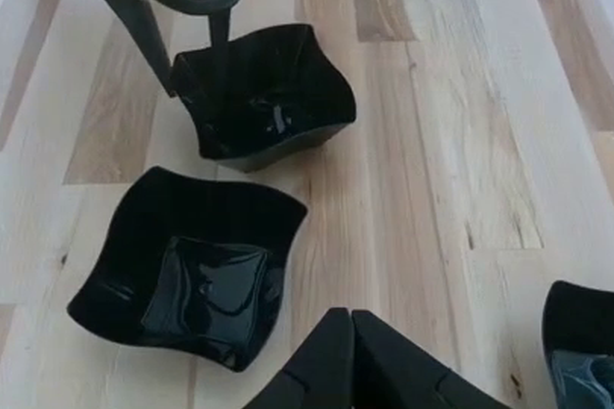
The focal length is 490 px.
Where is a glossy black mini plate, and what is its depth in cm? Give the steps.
Position in the image: (179, 293)
Endpoints: (107, 241), (282, 289)
Span in pixels = sqrt((282 - 107)^2 + (289 - 241)^2) = 181 px
Actual span ≈ 8.8 cm
Distance from the camera = focal length * actual span / span in pixels = 490 * 8.8 / 181 = 23.8 cm
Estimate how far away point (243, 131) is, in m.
0.297
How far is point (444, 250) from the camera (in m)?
0.258
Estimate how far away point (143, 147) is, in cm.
29.7
